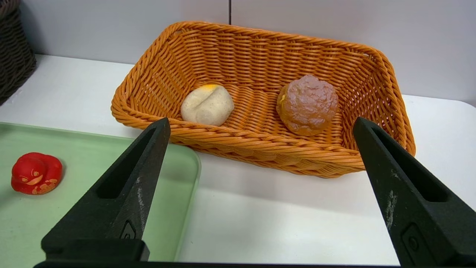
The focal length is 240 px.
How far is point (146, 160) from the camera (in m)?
0.092
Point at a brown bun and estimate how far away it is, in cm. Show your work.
Pixel: (307, 103)
Endpoints: (280, 92), (332, 118)
Size in the image = √((332 − 280)² + (118 − 92)²) = 58 px
Physical size ≈ 7.3 cm
Depth = focal length × physical size ÷ size in the image = 240 × 7.3 ÷ 58 = 30.2 cm
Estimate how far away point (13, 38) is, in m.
0.350
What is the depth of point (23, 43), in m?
0.368
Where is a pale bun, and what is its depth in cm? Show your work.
Pixel: (208, 104)
Endpoints: (182, 102), (233, 106)
Size in the image = √((233 − 182)² + (106 − 102)²) = 51 px
Physical size ≈ 6.5 cm
Depth = focal length × physical size ÷ size in the image = 240 × 6.5 ÷ 51 = 30.6 cm
